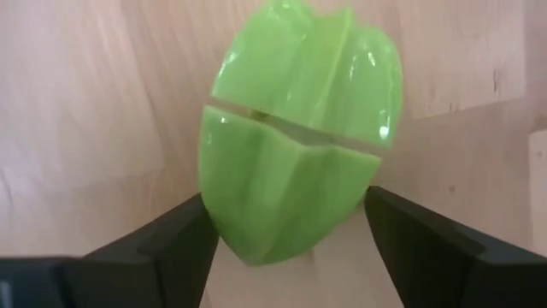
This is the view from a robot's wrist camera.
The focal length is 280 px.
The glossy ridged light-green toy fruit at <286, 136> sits 0.043 m from the gripper's fingertips.
